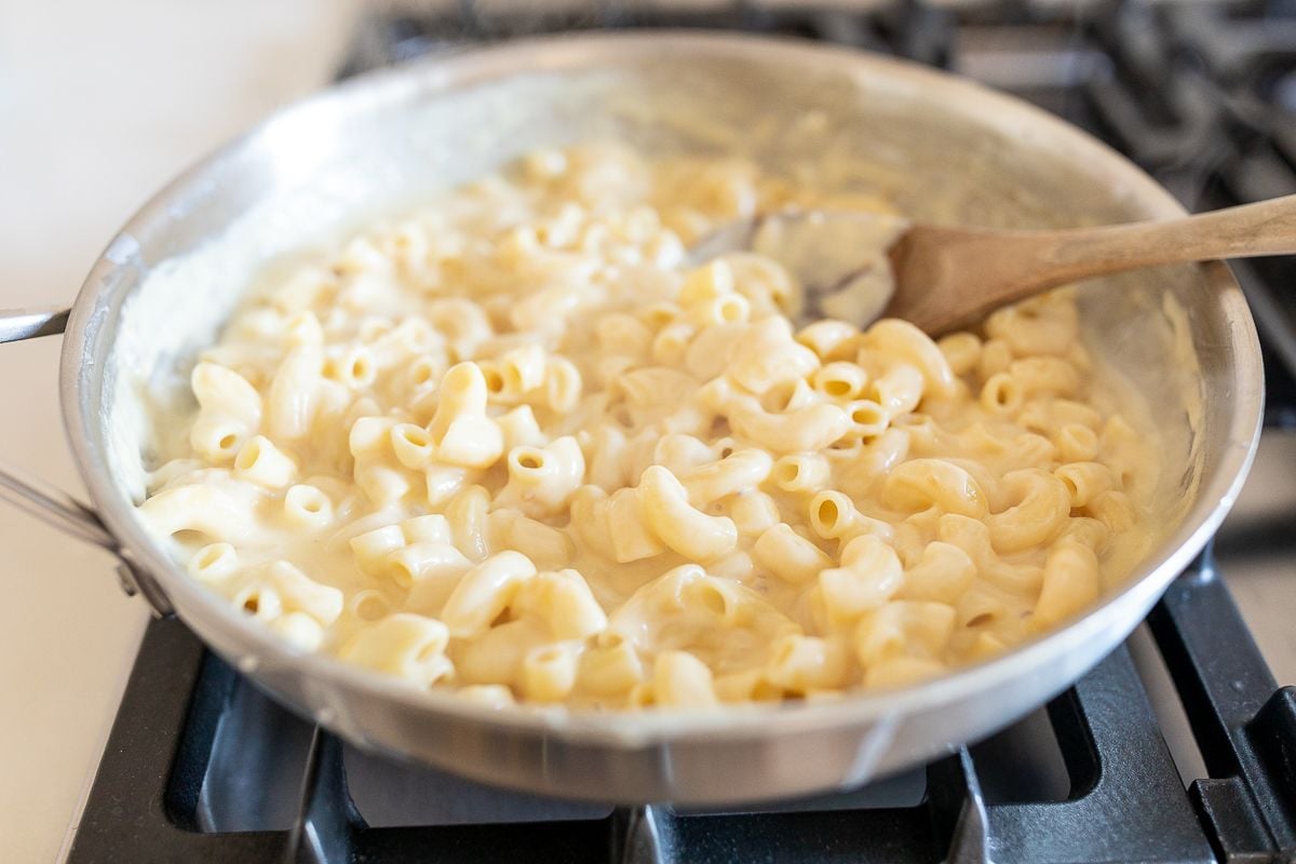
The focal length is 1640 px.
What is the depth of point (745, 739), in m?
0.31
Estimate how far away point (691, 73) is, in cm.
52.8
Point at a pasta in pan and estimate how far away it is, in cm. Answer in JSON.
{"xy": [637, 456], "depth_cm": 42.3}
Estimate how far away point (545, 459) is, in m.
0.42
